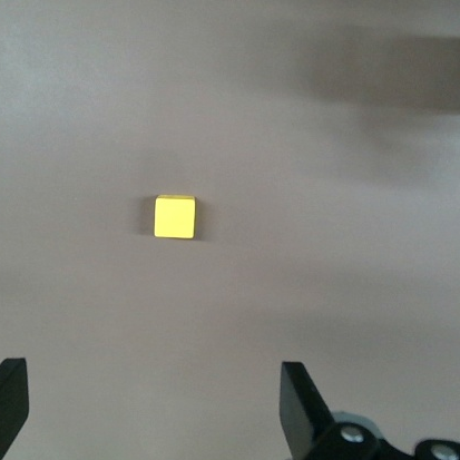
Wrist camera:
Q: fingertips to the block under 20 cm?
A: No.
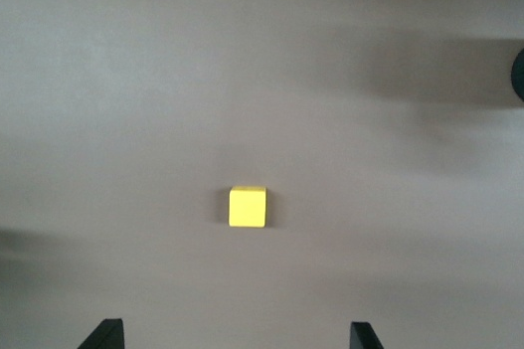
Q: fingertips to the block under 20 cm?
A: No.
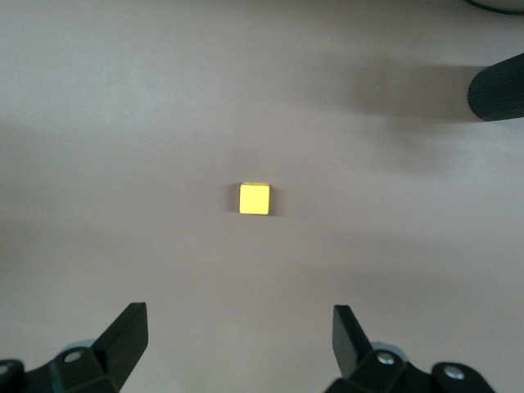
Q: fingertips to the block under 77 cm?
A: Yes.
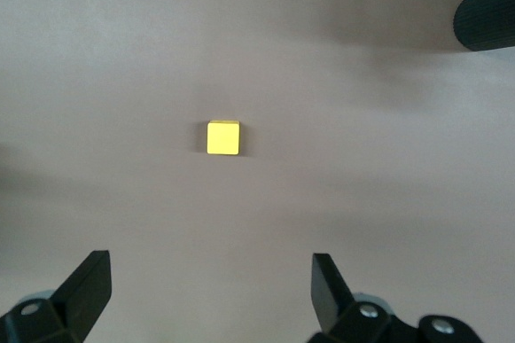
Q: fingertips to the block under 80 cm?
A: Yes.
